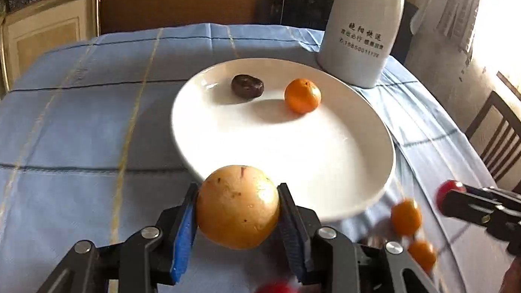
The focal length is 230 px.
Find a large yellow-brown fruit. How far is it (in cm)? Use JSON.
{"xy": [237, 206], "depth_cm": 9.7}
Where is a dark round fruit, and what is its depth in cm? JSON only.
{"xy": [247, 86], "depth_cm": 29.0}
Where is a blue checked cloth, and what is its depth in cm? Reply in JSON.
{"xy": [73, 130], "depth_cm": 23.8}
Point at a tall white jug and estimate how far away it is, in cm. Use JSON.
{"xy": [364, 14], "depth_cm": 30.8}
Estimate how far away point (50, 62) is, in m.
0.352
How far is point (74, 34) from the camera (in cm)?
79.0
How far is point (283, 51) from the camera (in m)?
0.448
